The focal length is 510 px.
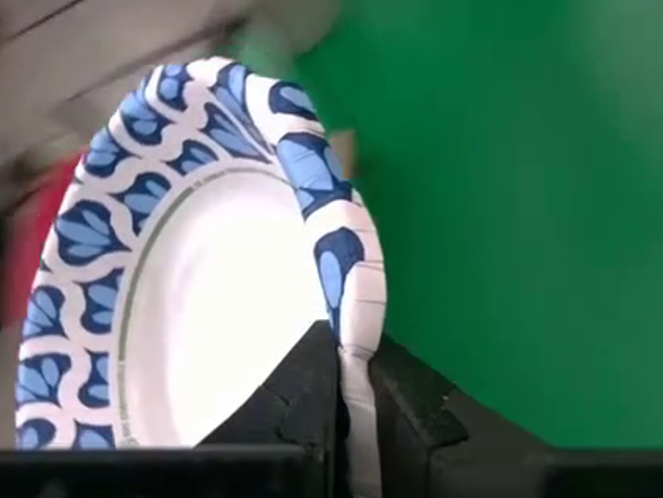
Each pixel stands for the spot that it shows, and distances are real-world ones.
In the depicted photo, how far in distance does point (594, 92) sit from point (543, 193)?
0.085 meters

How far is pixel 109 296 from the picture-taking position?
0.196m

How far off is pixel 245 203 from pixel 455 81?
321 mm

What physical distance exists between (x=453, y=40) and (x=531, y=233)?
20.0 centimetres

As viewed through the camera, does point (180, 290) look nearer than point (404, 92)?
Yes

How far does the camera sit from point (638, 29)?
0.379 metres

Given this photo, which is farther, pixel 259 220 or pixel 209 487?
pixel 259 220

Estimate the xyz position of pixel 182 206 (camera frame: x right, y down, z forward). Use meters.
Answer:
(-0.057, -0.016, 0.190)

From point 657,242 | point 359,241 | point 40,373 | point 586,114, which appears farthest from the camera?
point 586,114

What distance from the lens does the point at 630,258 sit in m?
0.321

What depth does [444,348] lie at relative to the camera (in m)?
0.349

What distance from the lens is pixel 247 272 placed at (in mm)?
167

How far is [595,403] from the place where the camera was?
0.298 metres

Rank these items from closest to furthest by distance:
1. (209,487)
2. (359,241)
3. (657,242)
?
(209,487) < (359,241) < (657,242)

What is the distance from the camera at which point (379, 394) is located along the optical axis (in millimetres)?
78

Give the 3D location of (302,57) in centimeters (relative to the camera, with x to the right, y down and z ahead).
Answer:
(-3.2, -20.2, 54.0)

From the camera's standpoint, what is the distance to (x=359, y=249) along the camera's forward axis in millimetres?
94

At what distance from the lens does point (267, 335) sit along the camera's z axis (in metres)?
0.157

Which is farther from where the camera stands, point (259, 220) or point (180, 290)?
point (180, 290)

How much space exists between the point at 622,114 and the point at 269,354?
321mm

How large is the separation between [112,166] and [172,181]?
0.023 metres

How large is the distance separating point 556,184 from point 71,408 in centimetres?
32.3

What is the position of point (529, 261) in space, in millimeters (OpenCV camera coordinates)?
(130, 8, 347)
